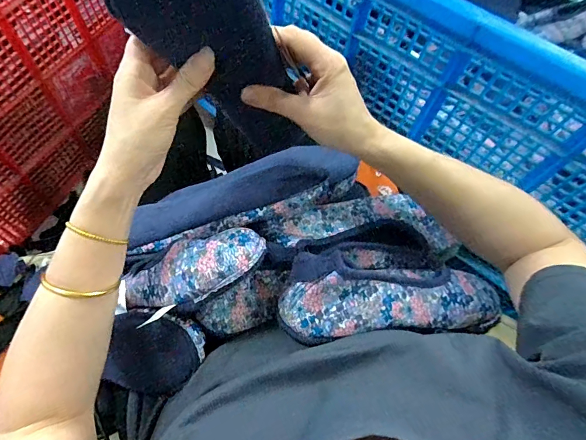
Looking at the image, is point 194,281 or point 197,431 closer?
point 197,431

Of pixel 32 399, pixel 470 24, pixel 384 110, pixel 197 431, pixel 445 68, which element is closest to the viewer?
pixel 197 431

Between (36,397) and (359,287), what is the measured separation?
27.8cm

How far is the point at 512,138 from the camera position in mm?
495

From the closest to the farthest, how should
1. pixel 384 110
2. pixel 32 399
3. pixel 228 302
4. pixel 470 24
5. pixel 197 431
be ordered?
pixel 197 431 → pixel 32 399 → pixel 228 302 → pixel 470 24 → pixel 384 110

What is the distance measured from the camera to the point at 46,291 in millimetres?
289

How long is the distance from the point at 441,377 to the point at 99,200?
0.271 m

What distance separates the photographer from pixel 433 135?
57.3cm

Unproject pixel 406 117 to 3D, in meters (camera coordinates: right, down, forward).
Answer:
(0.167, -0.152, 0.581)

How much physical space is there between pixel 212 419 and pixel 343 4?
1.707 feet

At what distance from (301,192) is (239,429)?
0.701 feet

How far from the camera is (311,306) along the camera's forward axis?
34.4 cm

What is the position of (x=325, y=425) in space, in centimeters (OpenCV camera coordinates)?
(1.9, 12.2, 23.0)

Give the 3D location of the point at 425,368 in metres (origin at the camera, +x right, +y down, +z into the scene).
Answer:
(0.089, 0.101, 0.266)

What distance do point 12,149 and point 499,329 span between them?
940 millimetres

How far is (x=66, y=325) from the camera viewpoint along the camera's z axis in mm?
290

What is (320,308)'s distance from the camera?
13.62 inches

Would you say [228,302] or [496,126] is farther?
[496,126]

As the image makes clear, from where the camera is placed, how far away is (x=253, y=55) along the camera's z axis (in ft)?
1.004

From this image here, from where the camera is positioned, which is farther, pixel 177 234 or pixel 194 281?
pixel 177 234

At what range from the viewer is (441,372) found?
0.861ft

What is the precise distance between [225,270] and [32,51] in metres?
0.726

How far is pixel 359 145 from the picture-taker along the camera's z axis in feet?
1.096
